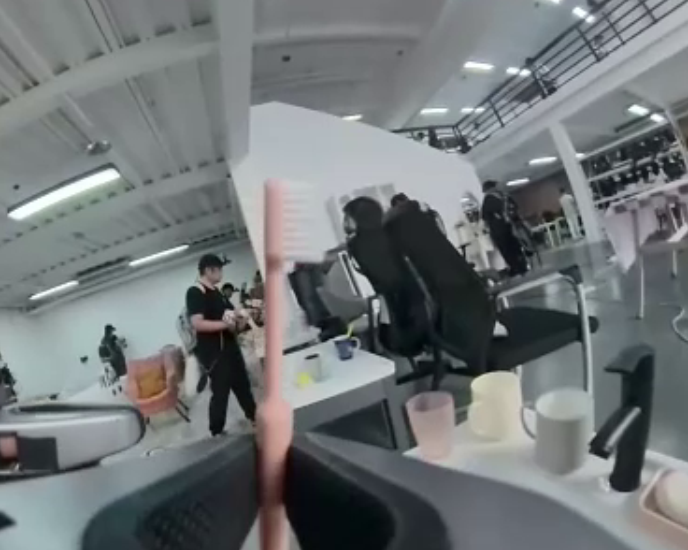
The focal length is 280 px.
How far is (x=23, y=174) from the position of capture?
1.45 metres

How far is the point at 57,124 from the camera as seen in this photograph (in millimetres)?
1312

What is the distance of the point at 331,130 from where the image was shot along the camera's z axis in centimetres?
397.2

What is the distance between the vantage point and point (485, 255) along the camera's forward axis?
4270 mm

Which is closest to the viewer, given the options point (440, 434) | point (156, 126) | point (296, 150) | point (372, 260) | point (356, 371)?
point (440, 434)

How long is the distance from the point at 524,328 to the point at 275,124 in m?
3.76

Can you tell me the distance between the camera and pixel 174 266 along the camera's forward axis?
437.0cm

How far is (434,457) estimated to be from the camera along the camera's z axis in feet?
1.45

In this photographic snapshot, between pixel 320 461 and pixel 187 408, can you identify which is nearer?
pixel 320 461

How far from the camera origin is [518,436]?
0.42 metres

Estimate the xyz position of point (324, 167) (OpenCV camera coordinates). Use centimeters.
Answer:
(-22.6, -144.6, 371.3)

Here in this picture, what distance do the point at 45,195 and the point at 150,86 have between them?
1.34 metres

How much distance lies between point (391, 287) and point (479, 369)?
2.283 feet

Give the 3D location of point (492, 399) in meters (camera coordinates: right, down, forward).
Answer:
(0.257, 0.200, 0.443)

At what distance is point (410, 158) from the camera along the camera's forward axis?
174.42 inches

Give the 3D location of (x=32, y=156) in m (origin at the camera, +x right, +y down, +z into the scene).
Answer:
(-2.507, -1.101, 1.375)

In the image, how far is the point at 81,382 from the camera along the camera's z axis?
3.23 m

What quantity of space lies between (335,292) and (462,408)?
4.613 feet

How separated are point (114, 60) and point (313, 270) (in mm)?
2146

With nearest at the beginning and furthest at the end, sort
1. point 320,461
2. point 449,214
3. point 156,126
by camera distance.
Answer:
point 320,461, point 156,126, point 449,214

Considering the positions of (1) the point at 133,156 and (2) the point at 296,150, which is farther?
(2) the point at 296,150

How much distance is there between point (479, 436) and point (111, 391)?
4.57m

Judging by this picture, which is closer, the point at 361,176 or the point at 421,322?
the point at 421,322
